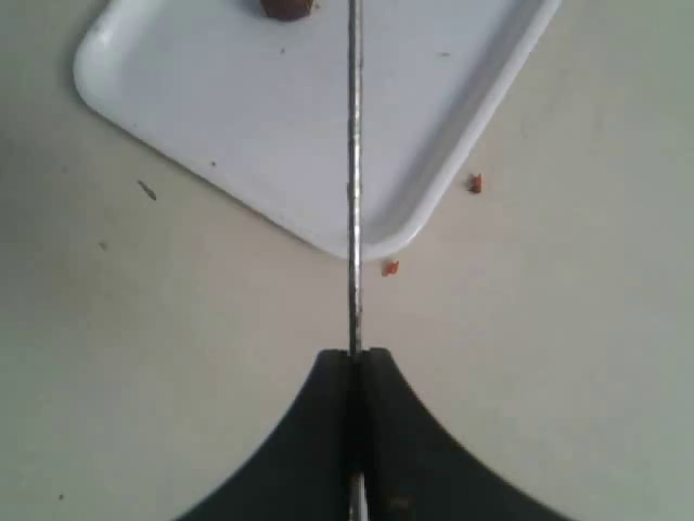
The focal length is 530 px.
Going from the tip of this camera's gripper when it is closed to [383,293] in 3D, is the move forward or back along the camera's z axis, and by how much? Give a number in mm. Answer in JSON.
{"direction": "forward", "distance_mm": 106}

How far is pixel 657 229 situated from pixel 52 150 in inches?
10.97

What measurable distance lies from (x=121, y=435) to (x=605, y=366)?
0.198 meters

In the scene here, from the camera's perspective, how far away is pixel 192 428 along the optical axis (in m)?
0.225

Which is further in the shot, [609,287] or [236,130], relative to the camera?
[236,130]

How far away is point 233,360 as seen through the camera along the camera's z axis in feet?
0.751

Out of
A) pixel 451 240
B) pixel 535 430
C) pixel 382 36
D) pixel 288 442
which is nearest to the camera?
pixel 288 442

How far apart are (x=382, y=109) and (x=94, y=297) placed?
0.516 ft

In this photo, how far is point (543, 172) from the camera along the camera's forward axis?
8.96 inches

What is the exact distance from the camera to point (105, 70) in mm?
270

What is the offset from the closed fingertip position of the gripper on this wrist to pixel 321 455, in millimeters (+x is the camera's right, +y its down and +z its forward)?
(-5, -3, -44)

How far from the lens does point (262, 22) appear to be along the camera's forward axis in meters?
0.266

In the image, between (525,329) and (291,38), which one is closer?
(525,329)

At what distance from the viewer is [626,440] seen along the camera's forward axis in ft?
0.653

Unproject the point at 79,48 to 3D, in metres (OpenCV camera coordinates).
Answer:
(-0.132, -0.095, 0.269)

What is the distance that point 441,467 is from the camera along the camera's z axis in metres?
0.072

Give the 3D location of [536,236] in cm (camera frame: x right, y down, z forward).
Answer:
(7.9, -0.2, 22.2)

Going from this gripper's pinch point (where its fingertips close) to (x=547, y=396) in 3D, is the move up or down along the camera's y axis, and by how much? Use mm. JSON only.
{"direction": "down", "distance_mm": 26}

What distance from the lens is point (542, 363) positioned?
0.688 feet

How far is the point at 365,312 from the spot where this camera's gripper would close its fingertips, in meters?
0.105

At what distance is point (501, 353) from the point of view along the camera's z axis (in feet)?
0.698

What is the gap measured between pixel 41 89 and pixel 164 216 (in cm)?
10.3

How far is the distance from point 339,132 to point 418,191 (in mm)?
47

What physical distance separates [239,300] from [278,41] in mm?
127

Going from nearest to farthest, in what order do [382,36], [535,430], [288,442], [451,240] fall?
[288,442], [535,430], [451,240], [382,36]

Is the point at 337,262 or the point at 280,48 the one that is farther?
the point at 280,48

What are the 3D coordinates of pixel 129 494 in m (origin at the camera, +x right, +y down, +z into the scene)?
(-0.089, 0.105, 0.222)
